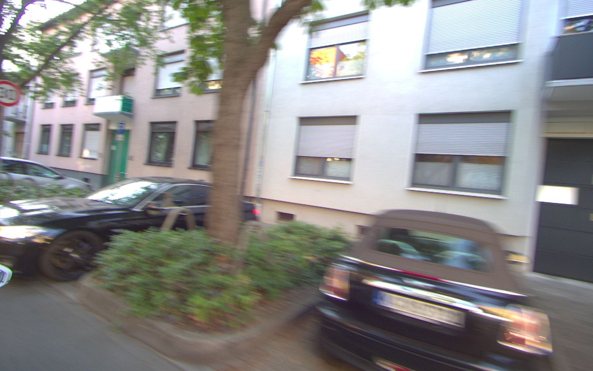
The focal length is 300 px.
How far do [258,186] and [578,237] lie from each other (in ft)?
27.7

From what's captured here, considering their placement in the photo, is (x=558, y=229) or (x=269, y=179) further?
(x=269, y=179)

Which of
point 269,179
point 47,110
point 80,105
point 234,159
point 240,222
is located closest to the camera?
point 234,159

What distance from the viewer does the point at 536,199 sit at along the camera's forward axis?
7.06 metres

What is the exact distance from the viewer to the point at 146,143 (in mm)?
14373

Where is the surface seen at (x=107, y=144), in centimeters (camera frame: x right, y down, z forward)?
(-1033, -257, 1659)

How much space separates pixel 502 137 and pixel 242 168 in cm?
648

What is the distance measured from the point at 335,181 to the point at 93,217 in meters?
6.30

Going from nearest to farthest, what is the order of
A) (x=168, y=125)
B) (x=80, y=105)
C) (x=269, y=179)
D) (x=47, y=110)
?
1. (x=269, y=179)
2. (x=168, y=125)
3. (x=80, y=105)
4. (x=47, y=110)

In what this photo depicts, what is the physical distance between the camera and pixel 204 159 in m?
13.0

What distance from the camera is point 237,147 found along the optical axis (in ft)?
11.2

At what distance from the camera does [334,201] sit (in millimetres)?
9098

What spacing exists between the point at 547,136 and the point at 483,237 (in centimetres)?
653

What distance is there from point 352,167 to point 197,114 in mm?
7157

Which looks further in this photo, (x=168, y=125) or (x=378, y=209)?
(x=168, y=125)

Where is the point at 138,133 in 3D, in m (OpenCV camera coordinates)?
(-7.70, -2.80, 14.73)

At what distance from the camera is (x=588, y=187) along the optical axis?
6710 mm

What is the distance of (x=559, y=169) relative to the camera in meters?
6.97

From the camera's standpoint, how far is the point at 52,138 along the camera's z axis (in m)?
20.0

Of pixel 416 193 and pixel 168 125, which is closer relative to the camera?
pixel 416 193

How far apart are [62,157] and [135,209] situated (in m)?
18.9

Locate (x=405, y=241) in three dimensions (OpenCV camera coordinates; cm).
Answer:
(111, 47, 313)

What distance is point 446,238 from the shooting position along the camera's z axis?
2451 mm
